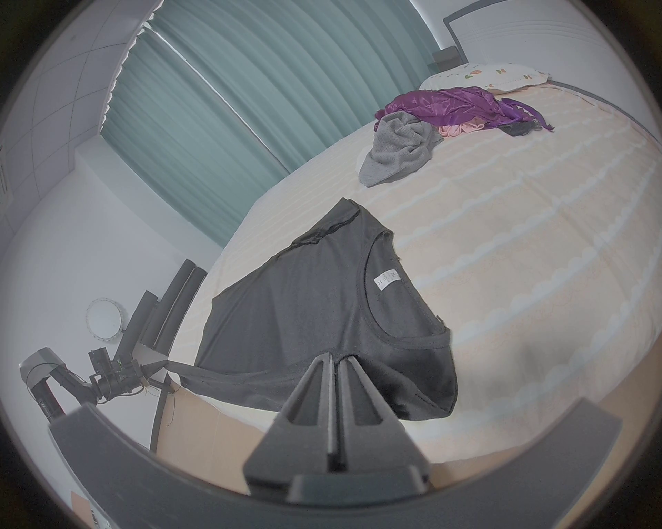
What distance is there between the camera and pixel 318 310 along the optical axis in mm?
257

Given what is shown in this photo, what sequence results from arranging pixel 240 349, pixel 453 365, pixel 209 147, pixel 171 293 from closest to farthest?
pixel 453 365, pixel 240 349, pixel 209 147, pixel 171 293

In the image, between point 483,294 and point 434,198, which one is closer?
point 483,294

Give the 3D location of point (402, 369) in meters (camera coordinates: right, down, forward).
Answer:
(0.067, 0.097, 0.144)

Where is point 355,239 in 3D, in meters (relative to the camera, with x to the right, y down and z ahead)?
(0.044, -0.045, 0.312)

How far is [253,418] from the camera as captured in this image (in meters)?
0.219

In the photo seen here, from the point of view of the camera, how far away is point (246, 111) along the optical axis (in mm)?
1137

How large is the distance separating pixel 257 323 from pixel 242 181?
1.829 m

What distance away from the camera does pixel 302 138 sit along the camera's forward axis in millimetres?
1327

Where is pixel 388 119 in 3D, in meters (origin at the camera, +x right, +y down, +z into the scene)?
(0.133, -0.337, 0.332)

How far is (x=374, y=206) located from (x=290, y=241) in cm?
24.1

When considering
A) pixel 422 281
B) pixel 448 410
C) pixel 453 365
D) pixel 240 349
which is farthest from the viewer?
pixel 240 349

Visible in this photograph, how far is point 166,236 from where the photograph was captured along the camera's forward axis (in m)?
1.789

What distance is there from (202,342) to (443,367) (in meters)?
0.594

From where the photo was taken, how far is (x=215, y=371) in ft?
1.023

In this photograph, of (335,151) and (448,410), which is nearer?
(448,410)

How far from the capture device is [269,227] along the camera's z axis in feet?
2.259

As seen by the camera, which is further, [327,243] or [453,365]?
[327,243]

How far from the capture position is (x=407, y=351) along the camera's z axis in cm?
15.2

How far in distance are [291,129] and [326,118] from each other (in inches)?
12.02

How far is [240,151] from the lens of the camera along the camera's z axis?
1423 millimetres

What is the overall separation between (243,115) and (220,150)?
17.51 inches

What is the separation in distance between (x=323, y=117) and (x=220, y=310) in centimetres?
153.1
